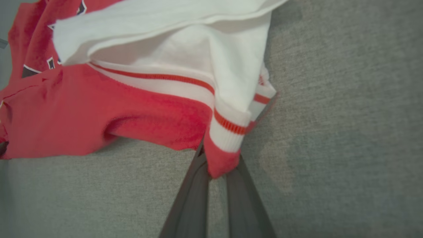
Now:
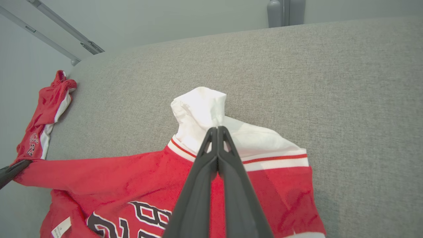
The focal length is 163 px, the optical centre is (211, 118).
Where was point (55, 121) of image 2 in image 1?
out of view
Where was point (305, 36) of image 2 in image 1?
out of view
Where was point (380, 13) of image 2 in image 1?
out of view
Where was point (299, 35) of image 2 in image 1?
out of view
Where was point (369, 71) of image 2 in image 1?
out of view
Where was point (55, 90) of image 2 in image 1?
out of view
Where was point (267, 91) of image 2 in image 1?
out of view
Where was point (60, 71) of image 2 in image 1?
out of view
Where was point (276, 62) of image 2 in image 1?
out of view
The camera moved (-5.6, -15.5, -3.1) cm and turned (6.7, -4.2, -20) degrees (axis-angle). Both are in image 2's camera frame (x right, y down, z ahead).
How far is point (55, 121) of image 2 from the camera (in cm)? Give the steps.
Same point in image 1: out of view, so can't triangulate
Estimated depth ~ 38.0 cm
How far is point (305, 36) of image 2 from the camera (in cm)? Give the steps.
Same point in image 1: out of view, so can't triangulate
Estimated depth ~ 24.5 cm
